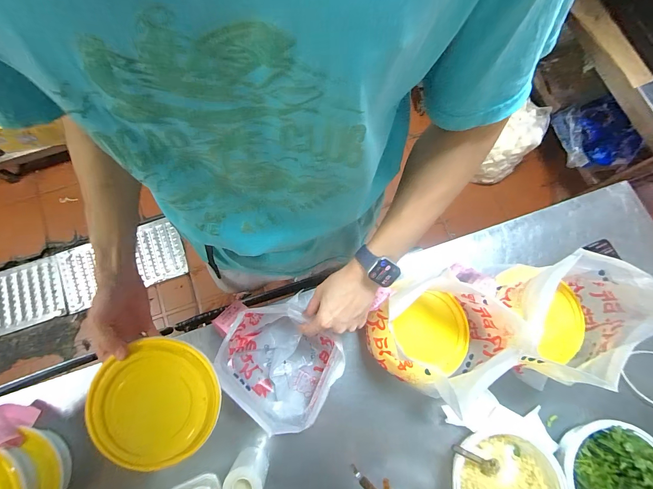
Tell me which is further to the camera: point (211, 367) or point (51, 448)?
point (51, 448)

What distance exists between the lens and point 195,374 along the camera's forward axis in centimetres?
41.5

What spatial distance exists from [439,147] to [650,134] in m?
1.322

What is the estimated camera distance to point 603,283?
1.694 feet

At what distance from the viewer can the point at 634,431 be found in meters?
0.516

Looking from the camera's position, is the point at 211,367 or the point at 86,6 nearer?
the point at 86,6

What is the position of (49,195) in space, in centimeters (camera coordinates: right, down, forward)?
(-130.0, -23.0, 137.2)

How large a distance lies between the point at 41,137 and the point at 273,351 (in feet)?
4.815

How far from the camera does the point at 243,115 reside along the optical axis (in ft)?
0.702

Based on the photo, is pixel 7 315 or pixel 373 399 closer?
pixel 373 399

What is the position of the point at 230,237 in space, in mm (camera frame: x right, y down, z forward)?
(-101, -7, 317)

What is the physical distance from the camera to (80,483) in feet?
1.653

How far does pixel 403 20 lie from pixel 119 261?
0.446 m

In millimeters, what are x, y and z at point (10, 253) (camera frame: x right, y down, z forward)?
(-1447, 42, 1326)

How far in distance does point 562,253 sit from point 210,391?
0.710 m

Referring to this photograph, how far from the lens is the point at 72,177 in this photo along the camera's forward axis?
4.460 feet

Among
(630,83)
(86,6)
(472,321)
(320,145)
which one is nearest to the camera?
(86,6)

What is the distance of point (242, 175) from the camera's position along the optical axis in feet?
0.883

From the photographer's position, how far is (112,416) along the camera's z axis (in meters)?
0.385

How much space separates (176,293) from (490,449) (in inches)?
49.29

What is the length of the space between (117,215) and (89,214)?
32 millimetres

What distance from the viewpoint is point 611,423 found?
0.508 meters

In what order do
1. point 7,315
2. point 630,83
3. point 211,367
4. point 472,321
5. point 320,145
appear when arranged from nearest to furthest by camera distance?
1. point 320,145
2. point 211,367
3. point 472,321
4. point 630,83
5. point 7,315
